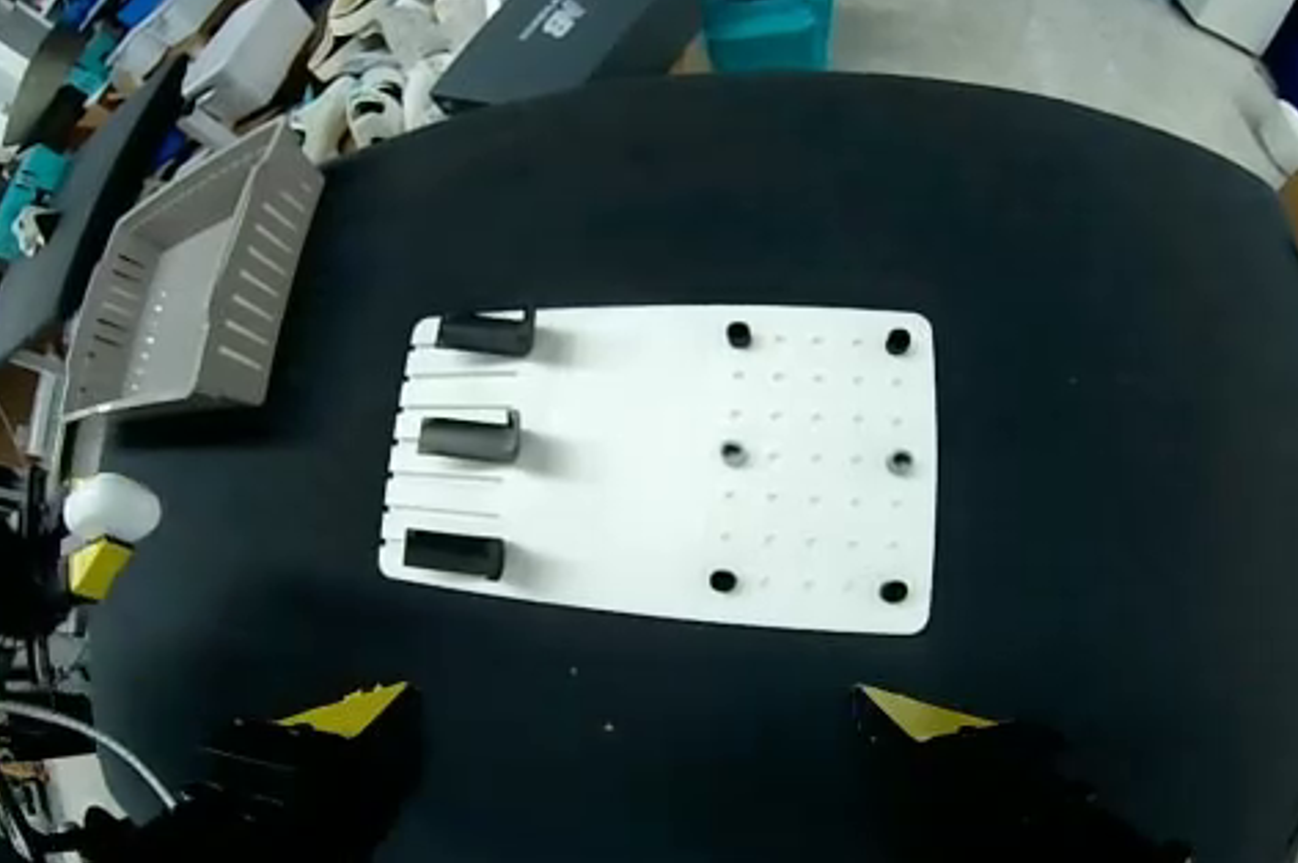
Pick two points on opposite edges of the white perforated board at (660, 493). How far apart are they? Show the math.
Actual size ≈ 15.8 cm
Opposite edges: (653, 614), (672, 307)
Size in pixels = √((672 - 653)² + (614 - 307)²) = 308 px
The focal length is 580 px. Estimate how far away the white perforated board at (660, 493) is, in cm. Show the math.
Depth = focal length × actual size / size in pixels = 580 × 15.8 / 308 = 29.8 cm
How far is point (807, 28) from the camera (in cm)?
82.1
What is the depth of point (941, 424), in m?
0.260
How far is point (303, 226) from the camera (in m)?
0.398
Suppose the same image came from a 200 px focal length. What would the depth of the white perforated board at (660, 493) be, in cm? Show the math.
Depth = focal length × actual size / size in pixels = 200 × 15.8 / 308 = 10.3 cm
